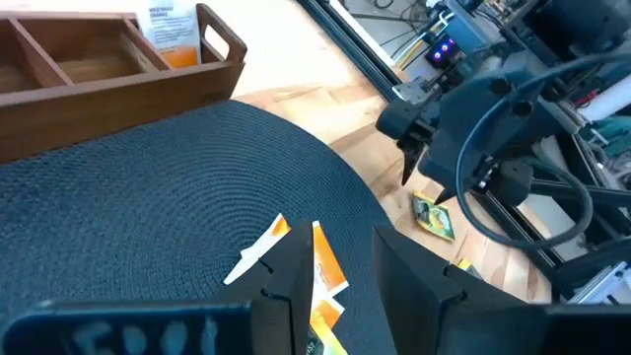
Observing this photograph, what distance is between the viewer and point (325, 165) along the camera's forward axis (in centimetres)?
38.4

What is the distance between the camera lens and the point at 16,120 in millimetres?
188

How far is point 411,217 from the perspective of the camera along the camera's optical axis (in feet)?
1.39

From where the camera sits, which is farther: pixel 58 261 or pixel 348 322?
pixel 348 322

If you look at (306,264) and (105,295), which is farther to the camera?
(105,295)

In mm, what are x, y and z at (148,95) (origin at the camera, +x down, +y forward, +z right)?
(-68, 253, -136)

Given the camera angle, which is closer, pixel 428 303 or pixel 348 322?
pixel 428 303

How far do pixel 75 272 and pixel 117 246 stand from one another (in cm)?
2.7

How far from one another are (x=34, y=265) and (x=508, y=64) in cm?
34.9

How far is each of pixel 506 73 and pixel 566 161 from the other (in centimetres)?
80.9

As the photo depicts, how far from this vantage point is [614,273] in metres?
0.47

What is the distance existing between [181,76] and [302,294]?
253 millimetres

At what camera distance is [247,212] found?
285mm

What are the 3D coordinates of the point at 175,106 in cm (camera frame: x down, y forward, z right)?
(-6.8, 29.2, -13.2)

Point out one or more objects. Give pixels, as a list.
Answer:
- white-and-orange sachet (264, 248)

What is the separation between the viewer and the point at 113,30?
271 millimetres

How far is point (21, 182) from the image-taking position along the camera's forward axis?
7.96 inches

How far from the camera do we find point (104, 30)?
264 mm
